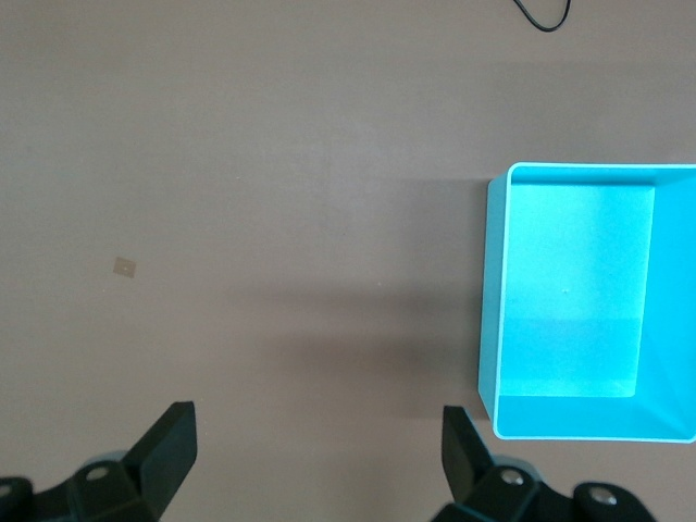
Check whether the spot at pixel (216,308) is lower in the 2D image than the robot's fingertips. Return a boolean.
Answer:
False
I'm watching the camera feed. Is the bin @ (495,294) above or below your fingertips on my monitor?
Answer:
Above
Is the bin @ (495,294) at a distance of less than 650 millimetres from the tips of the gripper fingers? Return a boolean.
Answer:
True
